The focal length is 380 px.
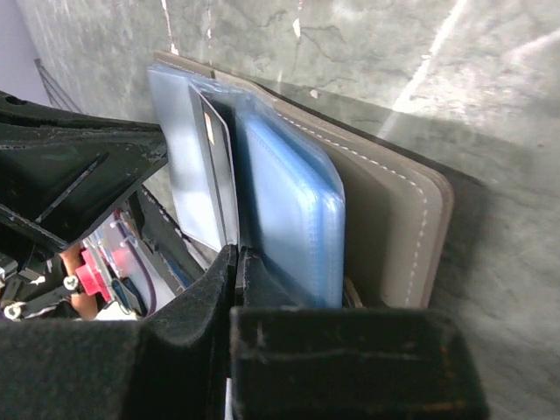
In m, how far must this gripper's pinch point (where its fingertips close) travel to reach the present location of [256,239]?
0.018

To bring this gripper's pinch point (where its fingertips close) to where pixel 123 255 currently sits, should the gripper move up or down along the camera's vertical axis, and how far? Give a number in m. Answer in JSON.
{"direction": "down", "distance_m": 0.061}

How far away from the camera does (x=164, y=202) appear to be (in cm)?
29.1

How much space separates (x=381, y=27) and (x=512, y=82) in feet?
0.096

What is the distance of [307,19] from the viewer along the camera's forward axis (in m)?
0.097

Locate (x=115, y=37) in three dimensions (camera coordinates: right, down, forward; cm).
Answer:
(-10.0, -10.5, 22.3)

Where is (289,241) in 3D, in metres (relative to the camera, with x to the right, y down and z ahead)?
(0.002, 0.009, 0.107)

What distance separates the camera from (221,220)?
6.37 inches

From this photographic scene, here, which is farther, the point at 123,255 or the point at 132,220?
the point at 123,255

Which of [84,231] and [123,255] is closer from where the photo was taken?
[84,231]

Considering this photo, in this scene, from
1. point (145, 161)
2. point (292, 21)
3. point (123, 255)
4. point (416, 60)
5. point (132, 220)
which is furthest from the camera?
point (123, 255)

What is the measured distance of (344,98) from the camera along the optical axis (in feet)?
0.323

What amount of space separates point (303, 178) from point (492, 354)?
6.3 centimetres

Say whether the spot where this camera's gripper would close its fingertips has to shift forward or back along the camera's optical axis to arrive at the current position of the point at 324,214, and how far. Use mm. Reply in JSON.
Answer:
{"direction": "back", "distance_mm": 59}

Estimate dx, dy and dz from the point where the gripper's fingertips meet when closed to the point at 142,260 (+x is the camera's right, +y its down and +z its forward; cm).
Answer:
(-16.3, 4.7, 33.1)

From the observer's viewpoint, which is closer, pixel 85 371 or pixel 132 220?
pixel 85 371

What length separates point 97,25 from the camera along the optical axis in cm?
24.5

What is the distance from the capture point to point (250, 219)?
0.438ft

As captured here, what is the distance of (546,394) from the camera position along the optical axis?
0.087 m

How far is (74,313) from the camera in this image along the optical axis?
4.622ft

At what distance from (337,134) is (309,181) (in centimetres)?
1.8

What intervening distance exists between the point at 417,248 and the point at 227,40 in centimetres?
9.3

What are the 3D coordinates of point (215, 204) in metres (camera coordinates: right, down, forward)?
(-0.028, -0.002, 0.164)

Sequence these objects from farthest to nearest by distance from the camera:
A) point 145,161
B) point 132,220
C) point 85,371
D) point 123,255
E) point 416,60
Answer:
point 123,255, point 132,220, point 145,161, point 416,60, point 85,371

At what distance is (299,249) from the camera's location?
10.2 cm

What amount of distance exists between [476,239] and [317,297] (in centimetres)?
4.1
